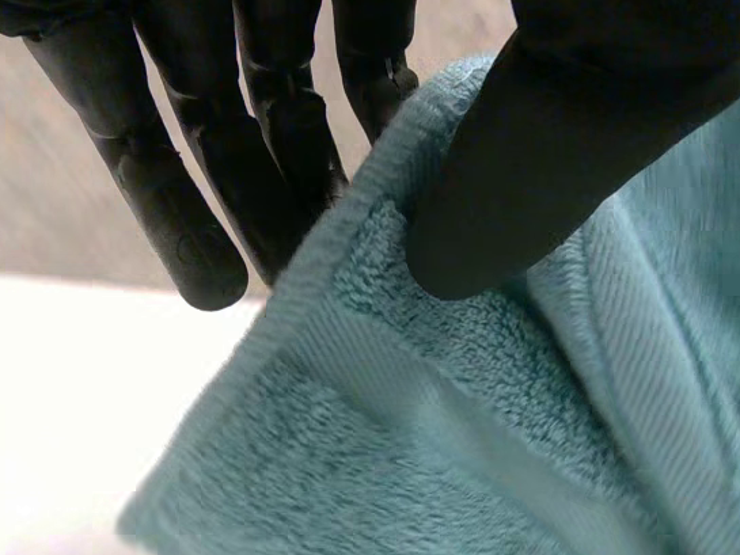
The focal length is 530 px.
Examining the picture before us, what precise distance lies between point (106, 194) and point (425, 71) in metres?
0.418

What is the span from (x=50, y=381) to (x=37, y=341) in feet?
0.253

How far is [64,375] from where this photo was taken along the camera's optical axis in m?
0.407

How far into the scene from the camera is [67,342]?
461 millimetres

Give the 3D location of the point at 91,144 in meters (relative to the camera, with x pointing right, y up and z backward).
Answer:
(-0.314, 0.150, -0.595)

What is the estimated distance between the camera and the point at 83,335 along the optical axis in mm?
484

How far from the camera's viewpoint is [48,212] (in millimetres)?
597

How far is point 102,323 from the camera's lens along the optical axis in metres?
0.521

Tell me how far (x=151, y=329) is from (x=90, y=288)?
137 millimetres

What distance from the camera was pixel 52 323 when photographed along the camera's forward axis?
1.625 ft

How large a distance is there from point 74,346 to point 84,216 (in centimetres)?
21.3

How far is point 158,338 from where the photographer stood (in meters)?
0.514

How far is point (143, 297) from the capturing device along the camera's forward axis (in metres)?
0.618

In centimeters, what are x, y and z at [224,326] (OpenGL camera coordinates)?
(-16.0, -5.4, -58.2)

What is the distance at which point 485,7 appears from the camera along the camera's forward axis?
0.690m

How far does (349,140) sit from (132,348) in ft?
1.199

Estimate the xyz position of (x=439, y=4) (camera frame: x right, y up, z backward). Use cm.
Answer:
(8.5, 33.7, -67.2)
